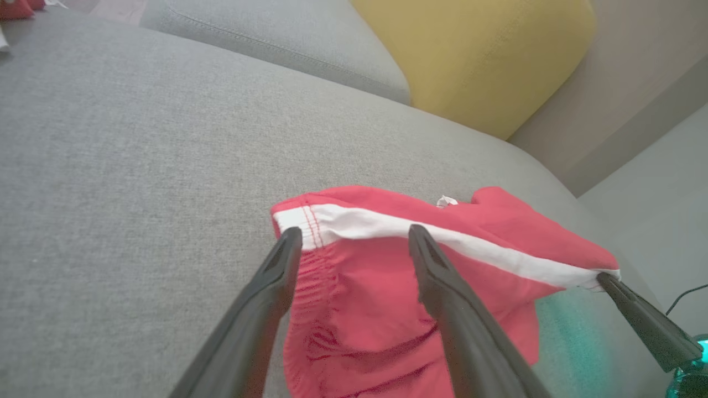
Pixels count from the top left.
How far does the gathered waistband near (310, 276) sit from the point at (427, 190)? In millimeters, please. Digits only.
193

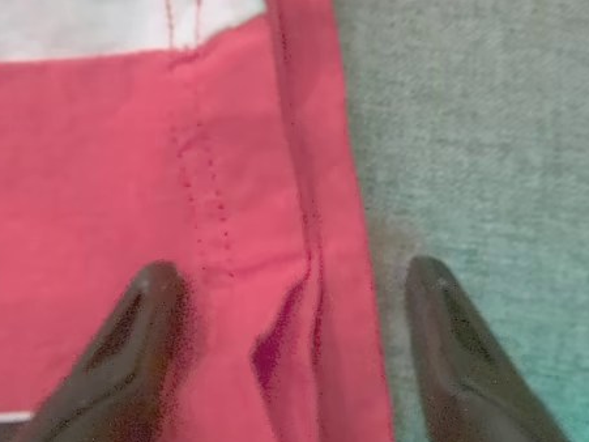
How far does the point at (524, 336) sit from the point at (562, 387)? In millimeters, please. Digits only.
9

